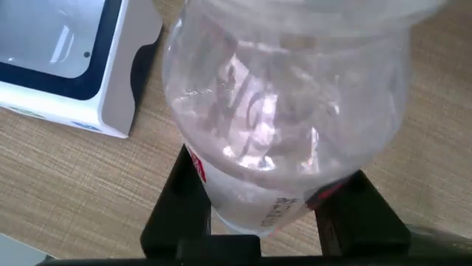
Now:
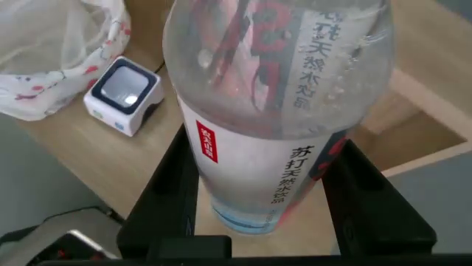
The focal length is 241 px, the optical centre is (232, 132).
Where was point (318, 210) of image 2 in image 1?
out of view
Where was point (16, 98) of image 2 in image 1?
out of view
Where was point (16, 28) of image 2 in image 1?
out of view
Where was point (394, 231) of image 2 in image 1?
on the gripper
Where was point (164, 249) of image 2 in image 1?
on the gripper
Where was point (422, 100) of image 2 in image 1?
out of view
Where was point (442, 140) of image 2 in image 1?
out of view
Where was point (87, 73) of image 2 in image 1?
out of view
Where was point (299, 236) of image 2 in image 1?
out of view
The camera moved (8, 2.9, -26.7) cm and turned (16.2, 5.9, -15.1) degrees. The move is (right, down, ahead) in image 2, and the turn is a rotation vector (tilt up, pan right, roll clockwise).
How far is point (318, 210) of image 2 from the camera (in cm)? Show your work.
Same point in image 1: out of view, so can't triangulate
Depth ≈ 45.4 cm
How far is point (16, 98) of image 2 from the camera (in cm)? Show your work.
Same point in image 1: out of view, so can't triangulate
Depth ≈ 39.3 cm
